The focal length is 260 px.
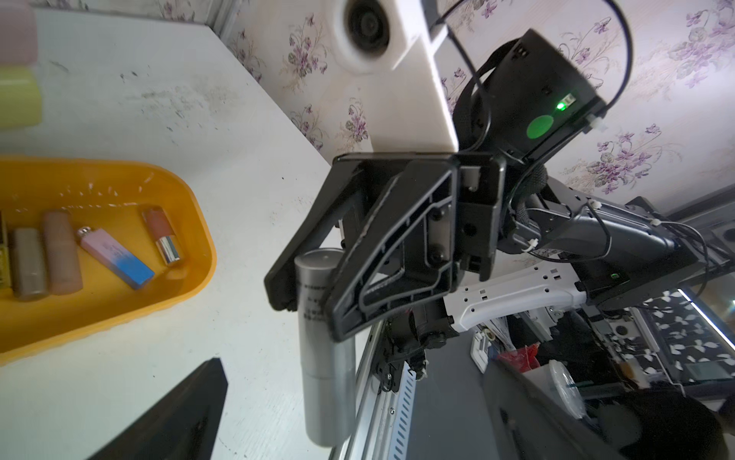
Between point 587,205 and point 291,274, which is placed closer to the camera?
point 291,274

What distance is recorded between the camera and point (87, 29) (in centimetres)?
40.6

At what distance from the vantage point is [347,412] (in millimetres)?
106

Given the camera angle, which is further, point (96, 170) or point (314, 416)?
point (96, 170)

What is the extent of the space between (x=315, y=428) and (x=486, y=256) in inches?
4.22

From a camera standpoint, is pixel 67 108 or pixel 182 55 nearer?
pixel 67 108

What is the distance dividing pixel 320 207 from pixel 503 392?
0.10 metres

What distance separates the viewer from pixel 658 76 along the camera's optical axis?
0.48 metres

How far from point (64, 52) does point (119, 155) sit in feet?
0.56

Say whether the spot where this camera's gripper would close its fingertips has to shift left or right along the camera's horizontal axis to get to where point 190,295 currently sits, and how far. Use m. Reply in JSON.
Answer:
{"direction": "left", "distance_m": 0.183}

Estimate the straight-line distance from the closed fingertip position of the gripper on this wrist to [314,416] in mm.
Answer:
30

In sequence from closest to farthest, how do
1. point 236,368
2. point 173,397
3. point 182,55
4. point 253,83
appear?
point 173,397, point 236,368, point 182,55, point 253,83

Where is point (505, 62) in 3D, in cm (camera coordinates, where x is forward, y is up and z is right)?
(18.3, 10.9, 10.2)

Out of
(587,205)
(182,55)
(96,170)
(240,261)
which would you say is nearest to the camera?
(587,205)

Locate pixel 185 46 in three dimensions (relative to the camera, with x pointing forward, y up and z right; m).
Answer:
(0.534, 0.349, -0.368)

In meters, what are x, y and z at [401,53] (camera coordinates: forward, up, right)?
(0.107, 0.067, 0.016)

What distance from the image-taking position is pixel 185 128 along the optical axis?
1.455 feet

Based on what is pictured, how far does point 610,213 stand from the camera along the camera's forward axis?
0.832 feet

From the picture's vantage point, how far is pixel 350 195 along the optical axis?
13.4 cm

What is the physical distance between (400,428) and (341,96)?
69.9 cm

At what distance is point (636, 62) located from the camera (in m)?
0.48

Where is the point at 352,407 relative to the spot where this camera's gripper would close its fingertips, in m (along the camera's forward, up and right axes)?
(0.014, -0.021, -0.004)

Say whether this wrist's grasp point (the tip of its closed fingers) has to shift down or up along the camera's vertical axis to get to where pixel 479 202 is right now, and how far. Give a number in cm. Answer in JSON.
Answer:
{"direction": "up", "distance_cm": 6.2}

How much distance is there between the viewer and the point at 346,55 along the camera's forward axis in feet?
0.38

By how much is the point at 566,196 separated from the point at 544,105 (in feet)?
0.40

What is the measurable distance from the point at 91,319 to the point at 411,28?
1.212 ft

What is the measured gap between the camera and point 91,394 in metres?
0.24
